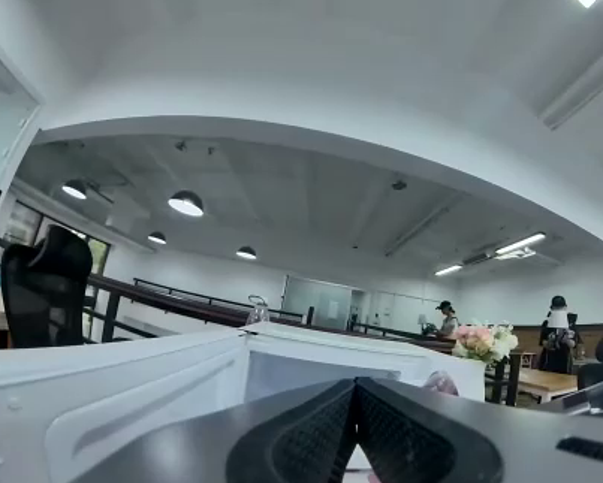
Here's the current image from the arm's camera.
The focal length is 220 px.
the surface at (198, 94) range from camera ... 1.57 metres.
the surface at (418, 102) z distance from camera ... 1.51 metres.
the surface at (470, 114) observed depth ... 1.48 metres.
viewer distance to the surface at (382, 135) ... 1.39 metres.
